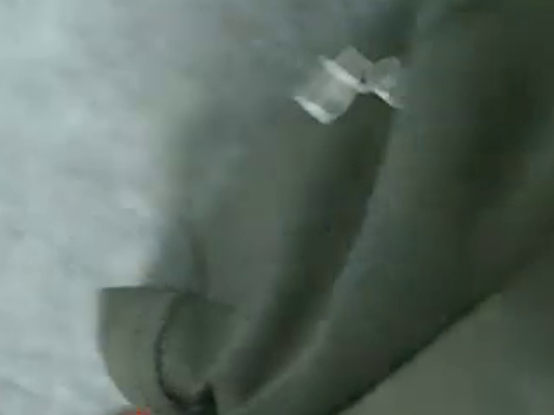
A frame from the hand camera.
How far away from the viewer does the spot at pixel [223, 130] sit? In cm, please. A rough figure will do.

I'd say 23 cm.

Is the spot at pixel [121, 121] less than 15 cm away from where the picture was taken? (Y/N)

N.

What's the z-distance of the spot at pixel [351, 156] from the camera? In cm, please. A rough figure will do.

Looks like 20 cm.

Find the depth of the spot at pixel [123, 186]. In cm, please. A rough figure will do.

Around 24 cm.

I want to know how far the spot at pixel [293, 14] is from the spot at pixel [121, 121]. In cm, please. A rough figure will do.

Somewhere around 6 cm.

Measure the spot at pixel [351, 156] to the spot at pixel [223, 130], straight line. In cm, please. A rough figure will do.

It comes to 4 cm.

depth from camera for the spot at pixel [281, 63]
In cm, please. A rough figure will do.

Looks like 22 cm.

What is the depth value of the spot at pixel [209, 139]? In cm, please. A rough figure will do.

Estimated at 23 cm.

